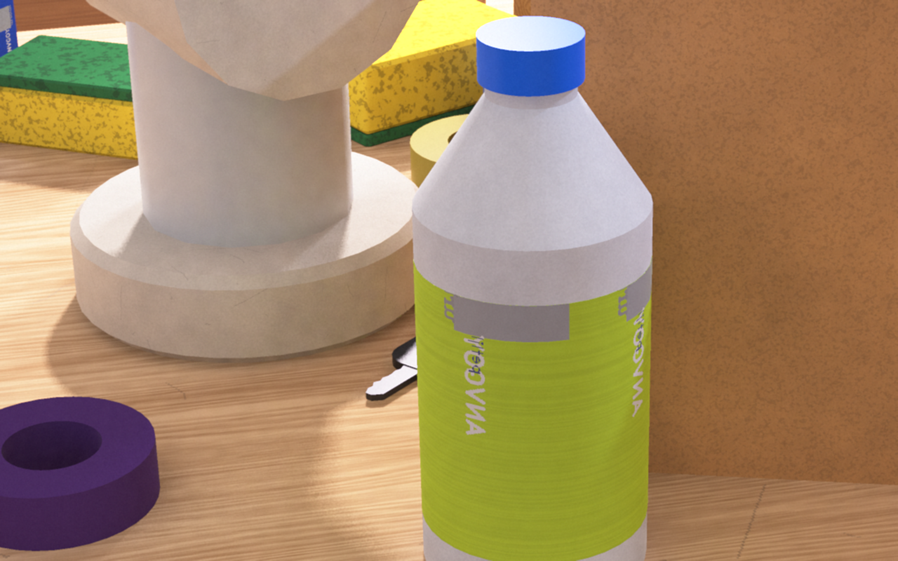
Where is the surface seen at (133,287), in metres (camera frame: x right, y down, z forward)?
(-0.114, 0.002, 0.764)

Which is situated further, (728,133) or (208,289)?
(208,289)

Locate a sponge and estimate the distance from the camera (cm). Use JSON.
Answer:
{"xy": [68, 97], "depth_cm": 95.0}

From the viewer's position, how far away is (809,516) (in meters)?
0.664

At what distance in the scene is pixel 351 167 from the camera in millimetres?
809

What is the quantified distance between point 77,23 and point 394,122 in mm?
2517

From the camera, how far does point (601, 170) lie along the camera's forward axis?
1.913ft

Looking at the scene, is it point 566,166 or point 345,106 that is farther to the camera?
point 345,106

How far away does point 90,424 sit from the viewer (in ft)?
2.264

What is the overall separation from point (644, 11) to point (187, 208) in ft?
0.725

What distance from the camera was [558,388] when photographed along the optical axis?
59.1 cm

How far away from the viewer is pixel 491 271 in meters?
0.578

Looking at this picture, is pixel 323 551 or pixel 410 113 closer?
pixel 323 551

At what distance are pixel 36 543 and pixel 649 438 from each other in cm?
19.7

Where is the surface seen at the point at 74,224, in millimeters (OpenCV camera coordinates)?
(-142, -21, 805)

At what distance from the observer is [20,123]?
96.5cm

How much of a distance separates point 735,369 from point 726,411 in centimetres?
1.5

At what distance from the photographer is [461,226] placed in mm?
580
